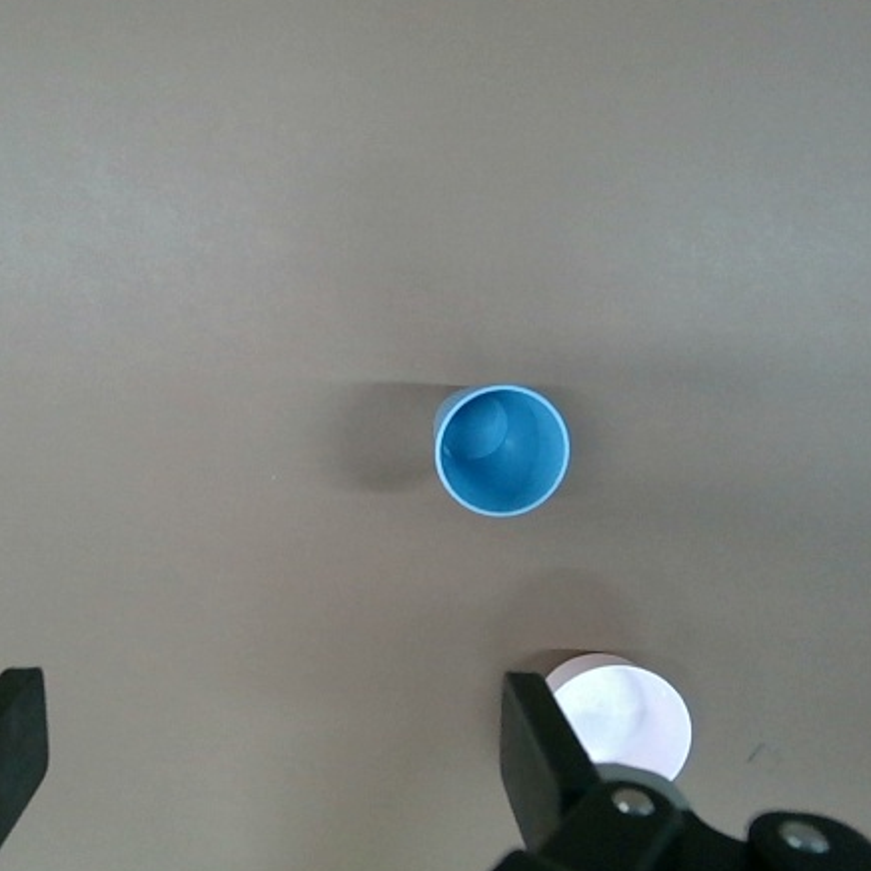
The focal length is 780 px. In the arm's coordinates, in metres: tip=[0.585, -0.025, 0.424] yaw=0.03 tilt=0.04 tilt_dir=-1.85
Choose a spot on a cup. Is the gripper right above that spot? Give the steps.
Cup: at (500, 432)
Where the gripper would land: (316, 435)
Error right in the picture ≈ 0.137 m
Error up in the picture ≈ 0.001 m
Picture right, in the arm's axes = (cos(yaw), sin(yaw)) = (cos(0.03), sin(0.03)) = (1.000, 0.030)
Picture up, in the arm's axes = (-sin(yaw), cos(yaw)) = (-0.030, 1.000)
Move = error right × picture right + error up × picture up = 0.137 × (1.000, 0.030) + 0.001 × (-0.030, 1.000) = (0.137, 0.005) m
Goal = tip + move = (0.585, -0.025) + (0.137, 0.005) = (0.722, -0.020) m
Distance to move = √(0.137² + 0.005²) = 0.137 m
Lined up (within 0.02 m)? 0.137 ≥ 0.02, so no
